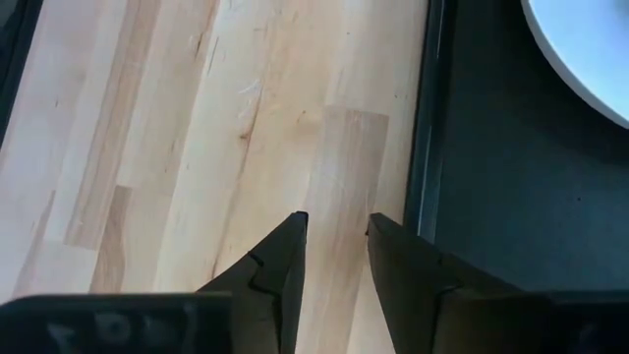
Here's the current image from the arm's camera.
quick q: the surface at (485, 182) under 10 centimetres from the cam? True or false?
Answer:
false
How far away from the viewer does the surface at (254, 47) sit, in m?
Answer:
0.219 metres
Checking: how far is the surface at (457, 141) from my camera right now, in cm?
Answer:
20.5 centimetres
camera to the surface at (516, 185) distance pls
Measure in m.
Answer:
0.198 metres
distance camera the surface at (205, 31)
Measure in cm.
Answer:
22.5 centimetres
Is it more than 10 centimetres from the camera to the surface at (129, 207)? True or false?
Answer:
true
